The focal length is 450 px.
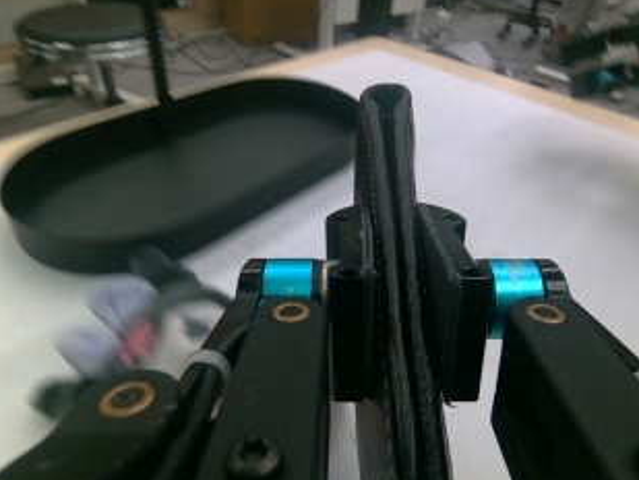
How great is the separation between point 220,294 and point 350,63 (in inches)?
19.06

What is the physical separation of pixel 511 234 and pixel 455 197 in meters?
0.06

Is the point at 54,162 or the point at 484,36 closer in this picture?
the point at 54,162

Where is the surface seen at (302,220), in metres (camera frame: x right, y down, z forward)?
(-0.011, -0.014, 0.329)

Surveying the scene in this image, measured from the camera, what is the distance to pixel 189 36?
2630 mm

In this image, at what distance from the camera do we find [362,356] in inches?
3.31

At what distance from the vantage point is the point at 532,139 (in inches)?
18.04

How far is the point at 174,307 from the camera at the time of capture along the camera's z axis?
0.611ft

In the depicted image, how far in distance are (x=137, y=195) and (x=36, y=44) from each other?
2.918 ft

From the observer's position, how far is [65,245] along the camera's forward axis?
0.26m

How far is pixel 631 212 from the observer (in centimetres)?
36.4

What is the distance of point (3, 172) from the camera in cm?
30.2

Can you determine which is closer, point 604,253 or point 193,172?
point 604,253

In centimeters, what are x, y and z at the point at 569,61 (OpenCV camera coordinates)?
(22.7, -16.3, 39.0)

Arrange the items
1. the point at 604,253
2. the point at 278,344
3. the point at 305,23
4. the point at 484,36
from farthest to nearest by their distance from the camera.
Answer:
the point at 484,36 → the point at 305,23 → the point at 604,253 → the point at 278,344

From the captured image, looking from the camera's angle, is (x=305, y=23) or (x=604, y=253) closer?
(x=604, y=253)

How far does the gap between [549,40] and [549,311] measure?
133.23 inches

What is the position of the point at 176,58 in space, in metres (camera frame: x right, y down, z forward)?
(-0.721, -0.921, 2.336)

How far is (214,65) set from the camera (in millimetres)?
2309

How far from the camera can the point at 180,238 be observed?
0.919ft

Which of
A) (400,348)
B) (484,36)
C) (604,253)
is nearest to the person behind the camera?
(400,348)

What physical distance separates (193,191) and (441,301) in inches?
11.63

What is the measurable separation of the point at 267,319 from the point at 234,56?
258.1 cm
